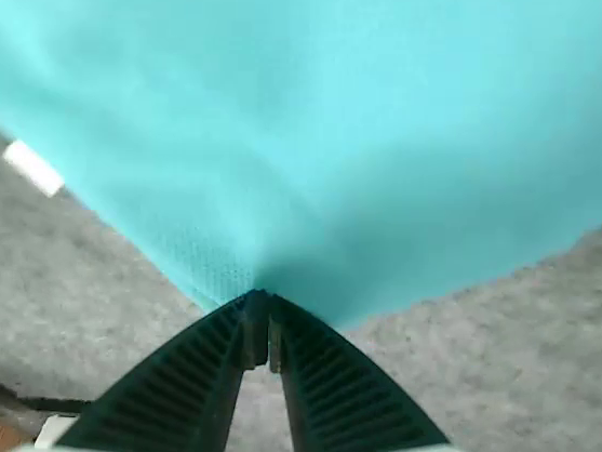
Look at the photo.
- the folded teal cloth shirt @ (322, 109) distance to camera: 112 millimetres
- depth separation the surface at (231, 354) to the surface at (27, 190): 35 millimetres
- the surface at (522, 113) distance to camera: 104 millimetres
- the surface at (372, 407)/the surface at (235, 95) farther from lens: The surface at (235, 95)
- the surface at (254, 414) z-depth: 214 millimetres
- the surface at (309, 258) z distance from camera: 134 millimetres
